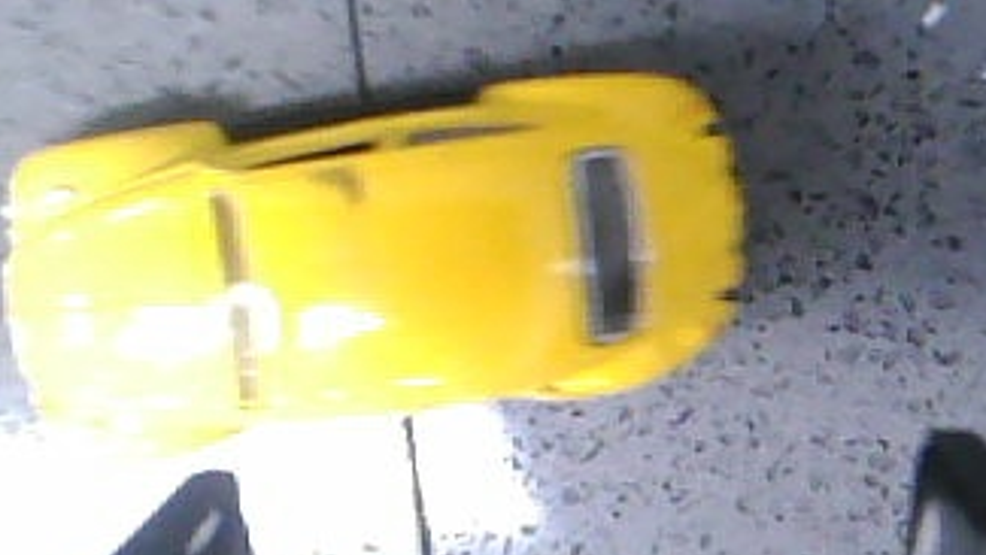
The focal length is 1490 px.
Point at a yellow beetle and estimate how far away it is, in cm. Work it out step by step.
Position in the image: (535, 238)
Opposite edges: (6, 305), (740, 215)
Apparent size = √((740 − 6)² + (305 − 215)²) = 739 px
Actual size ≈ 10.2 cm
Depth = focal length × actual size ÷ apparent size = 1490 × 10.2 ÷ 739 = 20.6 cm
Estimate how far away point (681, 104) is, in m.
0.216
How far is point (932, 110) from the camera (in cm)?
23.2
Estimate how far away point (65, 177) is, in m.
0.215
